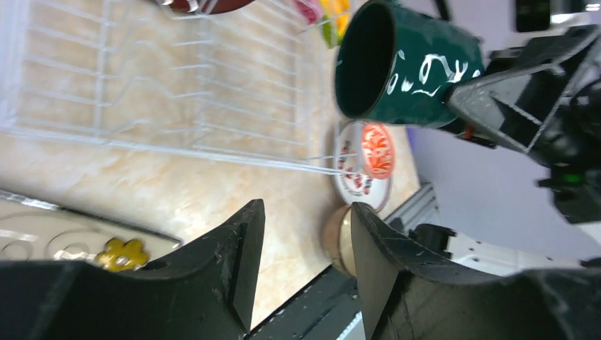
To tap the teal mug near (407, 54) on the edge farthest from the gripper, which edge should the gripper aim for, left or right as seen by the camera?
Right.

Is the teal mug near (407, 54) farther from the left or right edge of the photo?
Left.

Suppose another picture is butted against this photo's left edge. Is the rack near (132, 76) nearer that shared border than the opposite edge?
Yes.

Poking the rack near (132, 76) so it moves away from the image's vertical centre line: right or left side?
Right.

